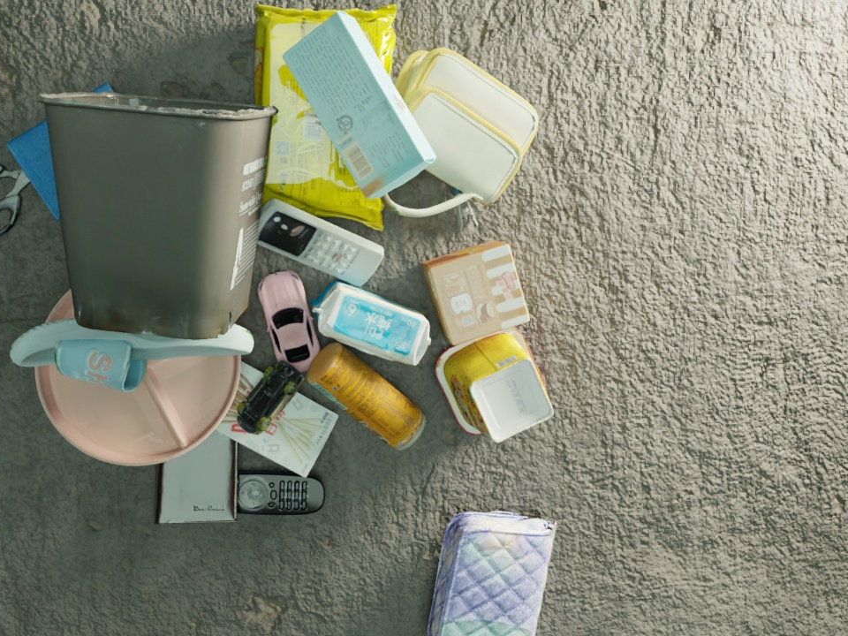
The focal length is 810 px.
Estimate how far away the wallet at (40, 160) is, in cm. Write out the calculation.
Endpoints: (11, 154), (113, 90)
Actual span: about 13.3 cm
Apparent span = sqrt((113 - 11)^2 + (154 - 90)^2) = 120 px
Depth = focal length * actual span / apparent span = 810 * 13.3 / 120 = 89.8 cm
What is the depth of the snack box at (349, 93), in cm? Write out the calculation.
Endpoints: (314, 28), (405, 183)
Actual span: about 18.3 cm
Apparent span = sqrt((405 - 314)^2 + (183 - 28)^2) = 180 px
Depth = focal length * actual span / apparent span = 810 * 18.3 / 180 = 82.3 cm
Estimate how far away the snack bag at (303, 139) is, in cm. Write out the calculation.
Endpoints: (324, 9), (324, 217)
Actual span: about 23.0 cm
Apparent span = 217 - 9 = 208 px
Depth = focal length * actual span / apparent span = 810 * 23.0 / 208 = 89.6 cm
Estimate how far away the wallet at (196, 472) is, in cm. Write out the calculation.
Endpoints: (213, 432), (213, 521)
Actual span: about 10.5 cm
Apparent span = 521 - 432 = 89 px
Depth = focal length * actual span / apparent span = 810 * 10.5 / 89 = 95.6 cm
